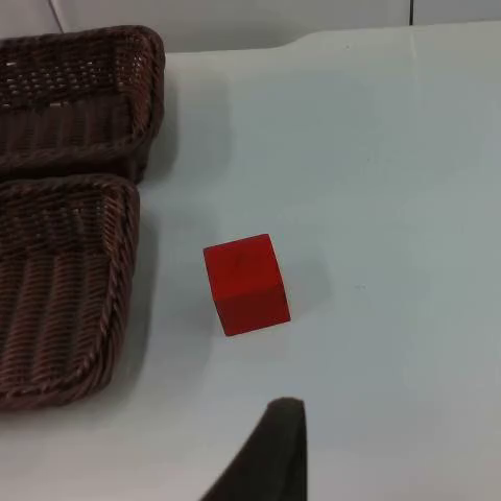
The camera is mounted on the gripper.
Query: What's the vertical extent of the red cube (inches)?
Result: around 1.9 in
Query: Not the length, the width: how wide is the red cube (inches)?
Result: around 1.9 in
